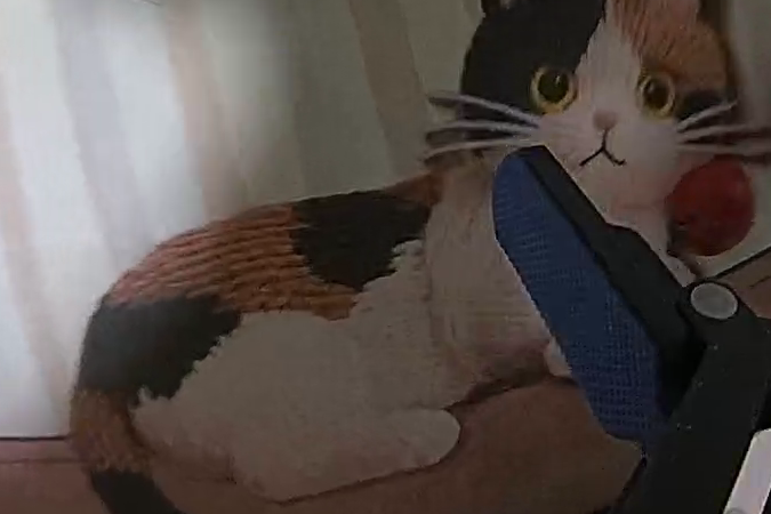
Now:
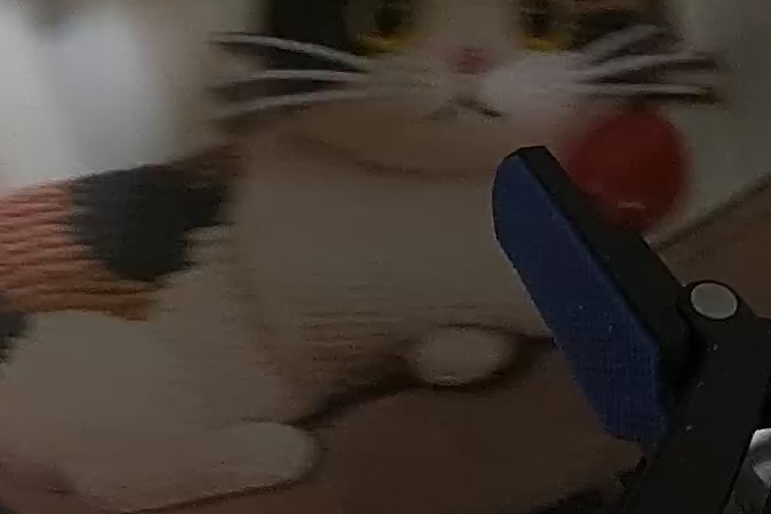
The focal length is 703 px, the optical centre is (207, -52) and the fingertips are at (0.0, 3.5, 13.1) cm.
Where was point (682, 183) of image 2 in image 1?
[745, 222]
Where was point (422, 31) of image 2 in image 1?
[571, 97]
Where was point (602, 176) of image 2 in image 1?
[684, 213]
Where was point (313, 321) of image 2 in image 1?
[478, 320]
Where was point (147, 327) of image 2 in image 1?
[342, 325]
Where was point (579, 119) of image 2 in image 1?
[676, 169]
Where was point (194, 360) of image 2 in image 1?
[375, 353]
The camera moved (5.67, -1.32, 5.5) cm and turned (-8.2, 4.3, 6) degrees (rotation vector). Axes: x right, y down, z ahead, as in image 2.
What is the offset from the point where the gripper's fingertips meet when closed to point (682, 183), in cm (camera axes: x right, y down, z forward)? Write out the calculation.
Match in image 1: (745, 222)
Lens distortion: too large to triangulate
Depth by eye ≈ 14.8 cm
Right of the camera ≈ 12.7 cm
Down from the camera ≈ 6.3 cm
From the fingertips = (right, down, depth) - fingertips = (12.7, 6.3, 14.8) - (0.0, 3.5, 13.1) = (12.7, 2.8, 1.7) cm
Between the fingers? no
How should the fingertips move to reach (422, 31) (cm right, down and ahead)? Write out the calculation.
Match in image 1: (571, 97)
Lens distortion: too large to triangulate
Depth by eye ≈ 16.4 cm
Right of the camera ≈ 5.2 cm
Down from the camera ≈ 2.0 cm
From the fingertips = (right, down, depth) - fingertips = (5.2, 2.0, 16.4) - (0.0, 3.5, 13.1) = (5.2, -1.5, 3.3) cm
Between the fingers? no
